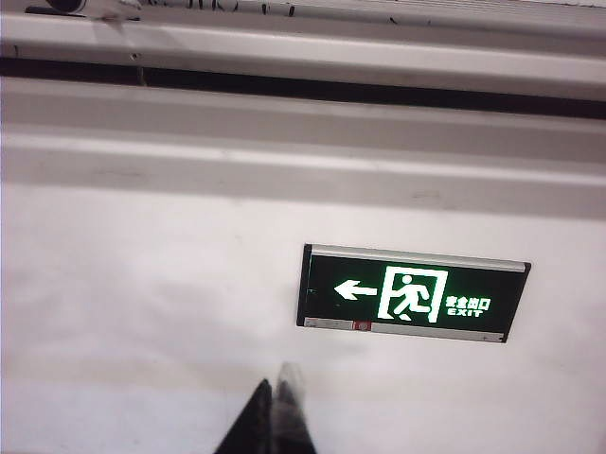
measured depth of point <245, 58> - 23.9 cm
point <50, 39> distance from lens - 23.3 cm
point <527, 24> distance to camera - 28.1 cm
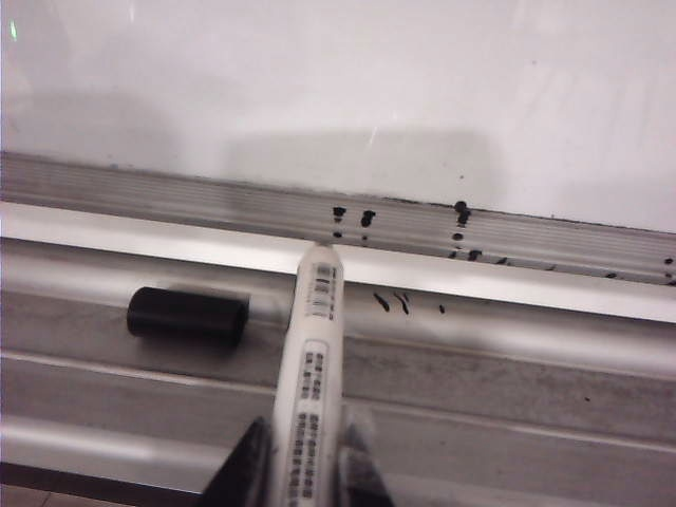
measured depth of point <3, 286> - 16.0 cm
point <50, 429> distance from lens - 12.2 cm
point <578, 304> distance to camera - 15.0 cm
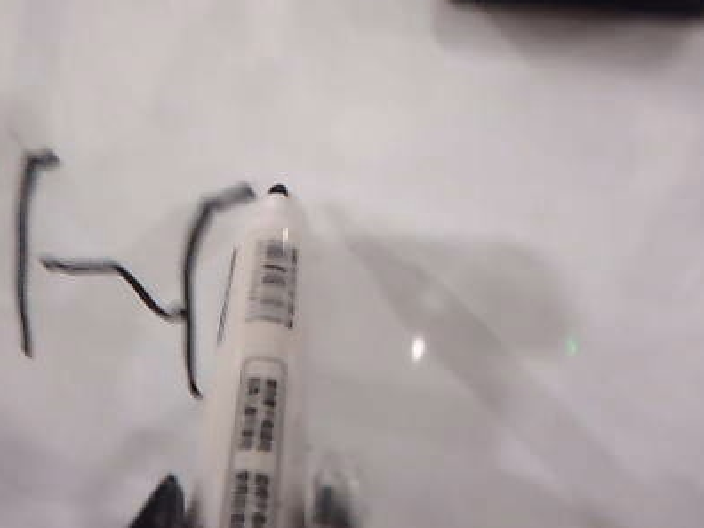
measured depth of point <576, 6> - 13.5 cm
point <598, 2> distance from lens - 13.3 cm
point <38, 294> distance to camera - 22.3 cm
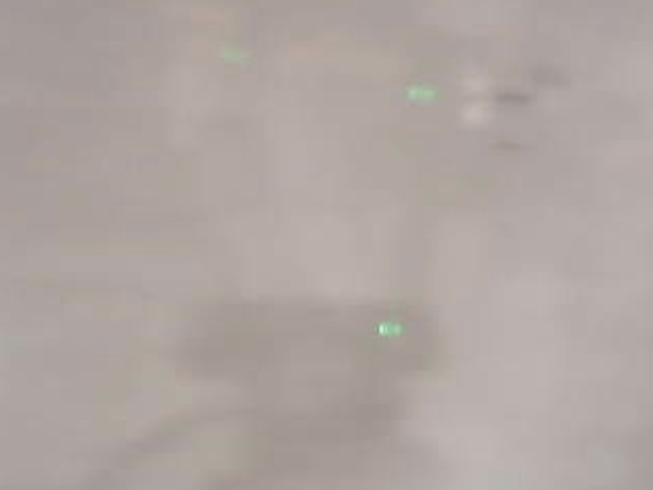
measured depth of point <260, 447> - 31.8 cm
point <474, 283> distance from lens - 32.9 cm
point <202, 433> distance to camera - 30.5 cm
